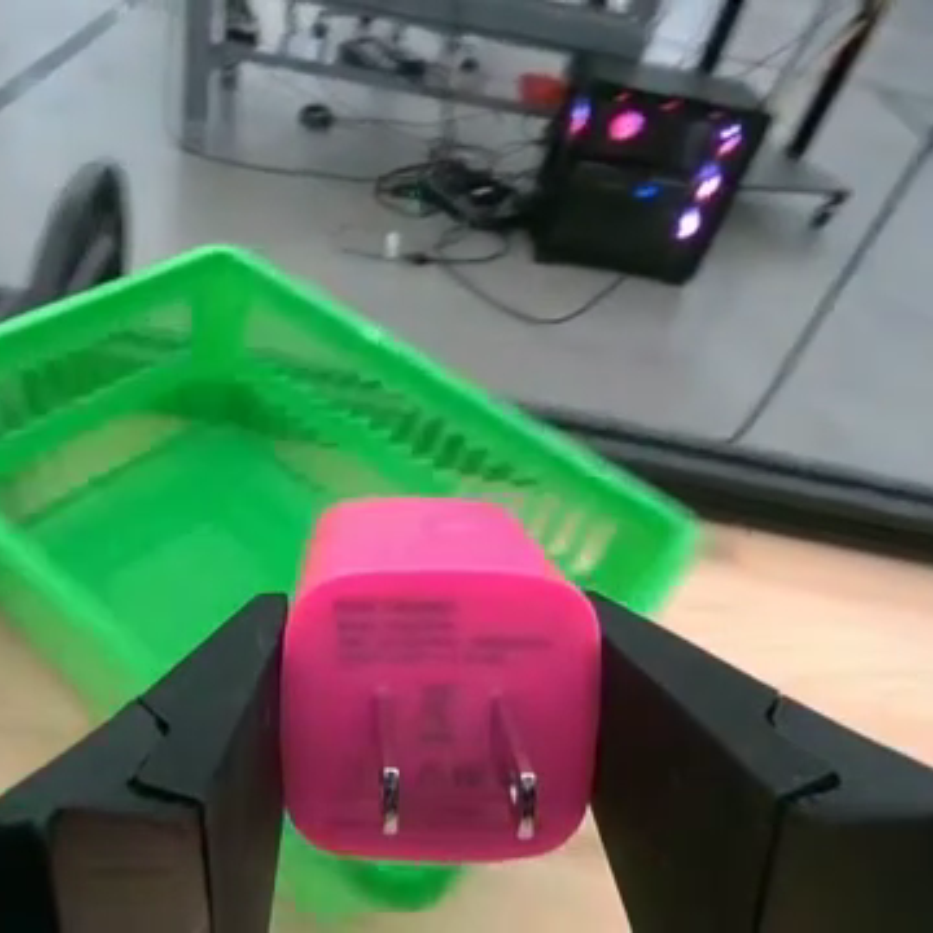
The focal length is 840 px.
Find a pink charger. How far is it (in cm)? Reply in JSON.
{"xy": [439, 680], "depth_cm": 8.6}
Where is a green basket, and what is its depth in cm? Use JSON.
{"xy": [159, 428], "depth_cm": 25.1}
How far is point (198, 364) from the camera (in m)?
0.248
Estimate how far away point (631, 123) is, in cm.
209.1
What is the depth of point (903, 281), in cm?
258.8
